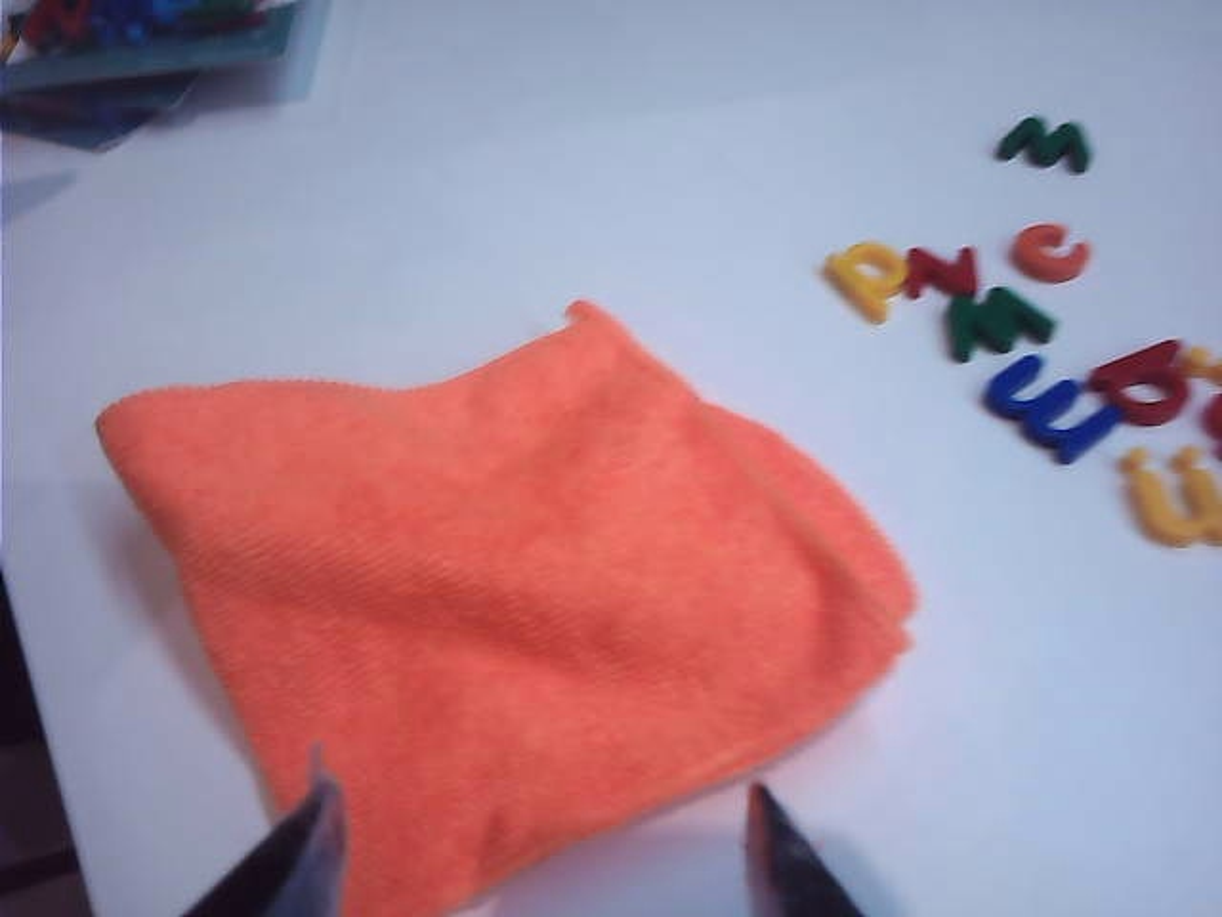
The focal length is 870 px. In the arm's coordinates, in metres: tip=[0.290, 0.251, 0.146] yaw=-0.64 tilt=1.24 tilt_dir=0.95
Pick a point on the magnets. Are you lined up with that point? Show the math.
Magnets: pixel (1001, 321)
Going straight down, the gripper lands: below the picture
Offset right in the picture ≈ 0.120 m
Offset up in the picture ≈ 0.183 m
Picture right, in the arm's axes = (cos(yaw), sin(yaw)) = (cos(-0.64), sin(-0.64)) = (0.802, -0.597)
Picture up, in the arm's axes = (-sin(yaw), cos(yaw)) = (0.597, 0.802)
Move = offset right * picture right + offset up * picture up = 0.120 * (0.802, -0.597) + 0.183 * (0.597, 0.802) = (0.205, 0.075) m
Goal = tip + move = (0.290, 0.251) + (0.205, 0.075) = (0.495, 0.326) m
Length of the move = sqrt(0.205^2 + 0.075^2) = 0.218 m
Lined up (within 0.02 m)? 0.218 >= 0.02, so no
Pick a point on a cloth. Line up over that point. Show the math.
Cloth: pixel (516, 591)
Going straight down, the gripper lands: below the picture
Offset right in the picture ≈ -0.022 m
Offset up in the picture ≈ 0.071 m
Picture right, in the arm's axes = (cos(yaw), sin(yaw)) = (cos(-0.64), sin(-0.64)) = (0.802, -0.597)
Picture up, in the arm's axes = (-sin(yaw), cos(yaw)) = (0.597, 0.802)
Move = offset right * picture right + offset up * picture up = -0.022 * (0.802, -0.597) + 0.071 * (0.597, 0.802) = (0.025, 0.070) m
Goal = tip + move = (0.290, 0.251) + (0.025, 0.070) = (0.315, 0.321) m
Length of the move = sqrt(0.025^2 + 0.070^2) = 0.074 m
Lined up before moving (within 0.02 m)? 0.074 >= 0.02, so no
